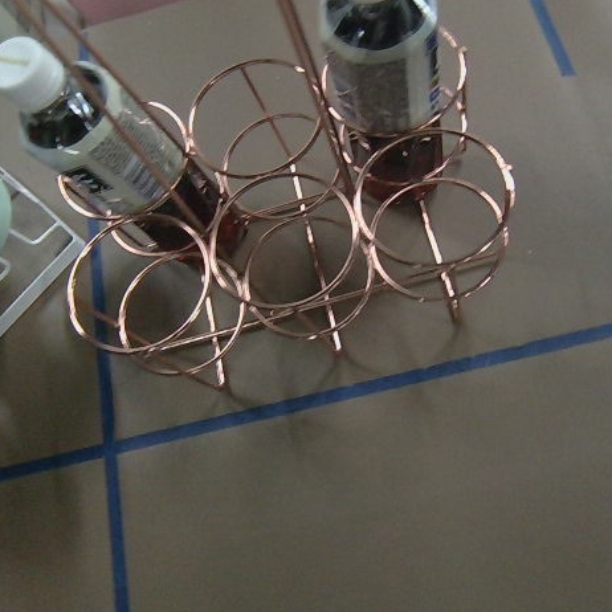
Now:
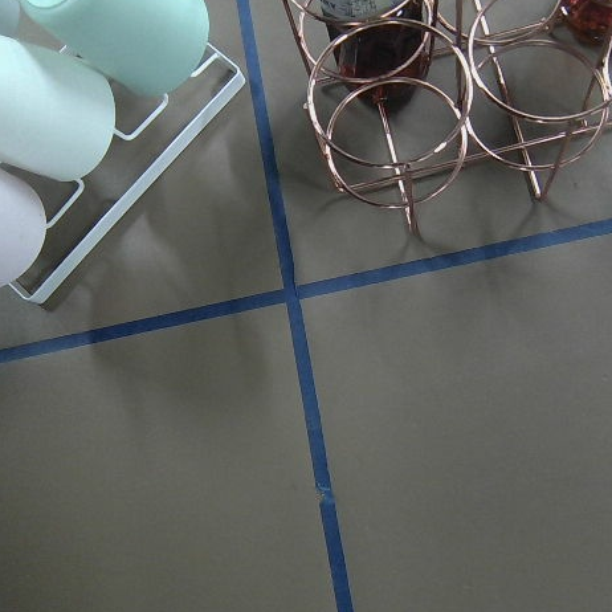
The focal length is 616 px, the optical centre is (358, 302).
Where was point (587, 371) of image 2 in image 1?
[378, 527]
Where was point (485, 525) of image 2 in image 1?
out of view
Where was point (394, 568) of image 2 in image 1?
out of view
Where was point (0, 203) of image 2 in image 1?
out of view
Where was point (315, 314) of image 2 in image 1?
[130, 469]
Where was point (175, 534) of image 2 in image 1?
out of view
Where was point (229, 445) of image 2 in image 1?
[40, 605]
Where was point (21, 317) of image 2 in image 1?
out of view
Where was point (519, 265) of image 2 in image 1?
[320, 419]
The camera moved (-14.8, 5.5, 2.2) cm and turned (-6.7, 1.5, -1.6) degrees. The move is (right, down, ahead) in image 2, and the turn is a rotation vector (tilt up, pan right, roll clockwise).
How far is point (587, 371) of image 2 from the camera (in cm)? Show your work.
Same point in image 1: (378, 527)
Lens distortion: small
Without the rotation = (378, 527) rotated by (6.7, -1.5, 1.6) degrees = (356, 449)
Disparity in x = 356 - 587 = -231 px
Pixels from centre = 356 - 358 = -2 px
Depth = (focal length * move right - pixels from centre * move ahead) / disparity = (616 * (-14.8) - (-2) * 2.2) / (-231) = (-9116.8 - (-4.4)) / (-231) = -9112.4 / (-231) = 39.4 cm
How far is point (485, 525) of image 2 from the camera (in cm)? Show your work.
Same point in image 1: out of view, so can't triangulate
Depth ≈ 38.3 cm
